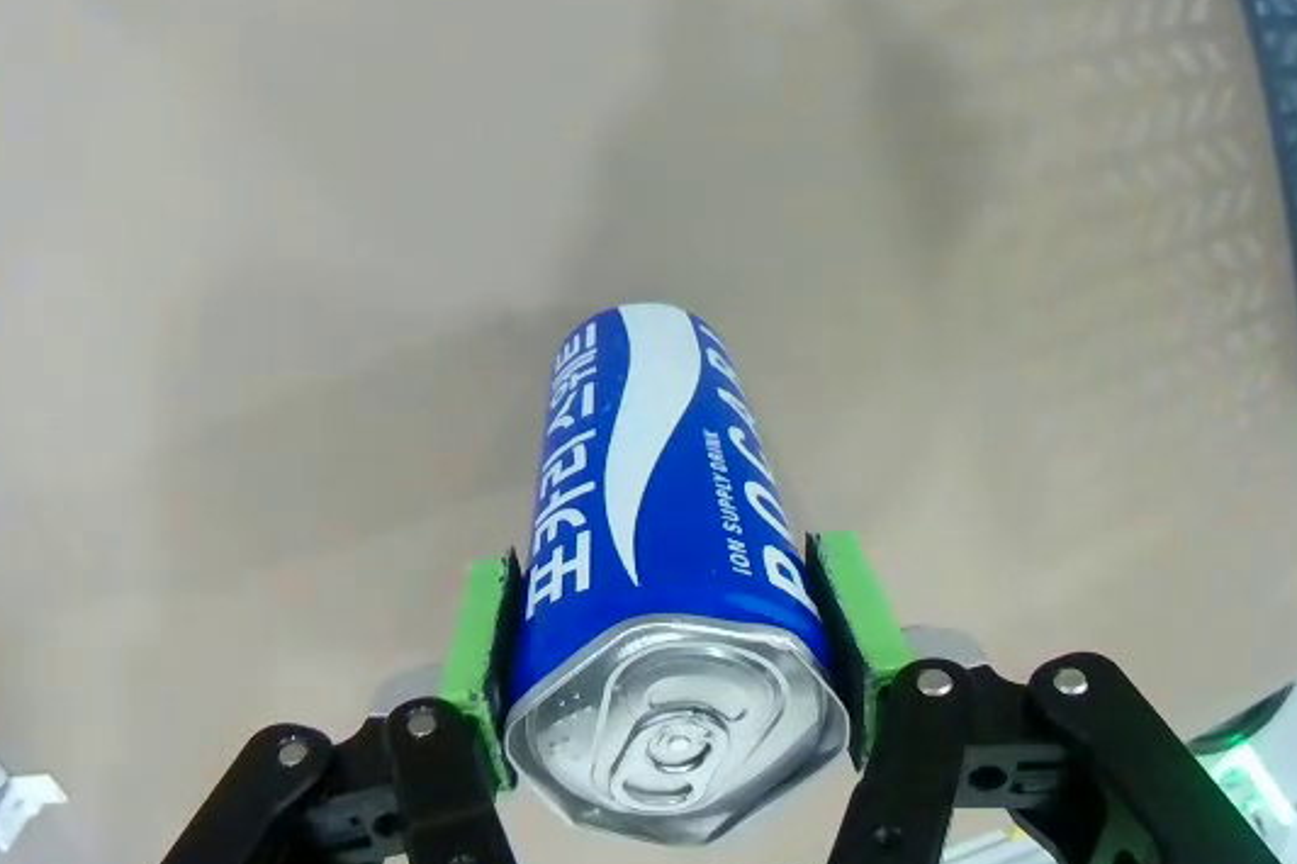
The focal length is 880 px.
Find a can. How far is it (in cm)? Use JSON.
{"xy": [672, 697], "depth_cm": 11.2}
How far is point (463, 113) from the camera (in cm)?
24.1
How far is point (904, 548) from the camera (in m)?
0.29
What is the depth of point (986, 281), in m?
0.26
